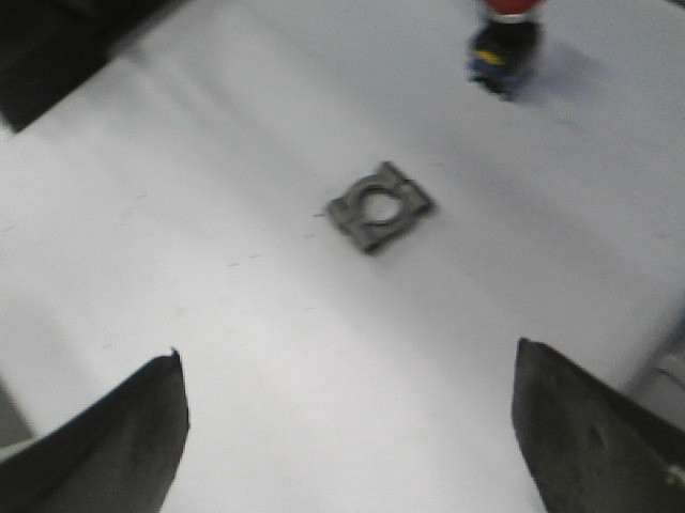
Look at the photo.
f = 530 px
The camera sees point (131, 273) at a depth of 33 cm.
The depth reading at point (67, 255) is 34 cm.
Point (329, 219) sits 33 cm from the camera.
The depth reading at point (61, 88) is 40 cm.
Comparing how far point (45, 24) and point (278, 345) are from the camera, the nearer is point (278, 345).
